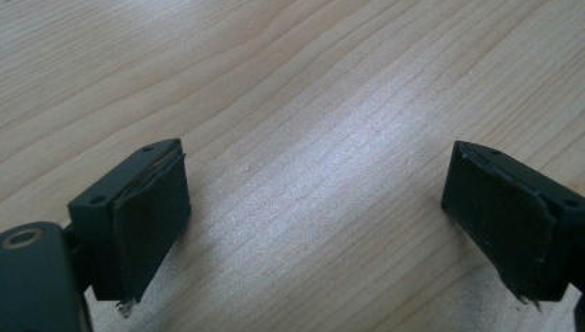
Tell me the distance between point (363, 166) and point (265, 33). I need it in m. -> Best guess: 0.071 m.
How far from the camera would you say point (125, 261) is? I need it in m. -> I'd estimate 0.064 m.
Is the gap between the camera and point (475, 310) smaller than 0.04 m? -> no
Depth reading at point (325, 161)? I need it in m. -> 0.108 m from the camera.
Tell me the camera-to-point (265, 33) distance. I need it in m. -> Close to 0.131 m.
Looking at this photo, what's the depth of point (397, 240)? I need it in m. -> Roughly 0.097 m from the viewpoint.
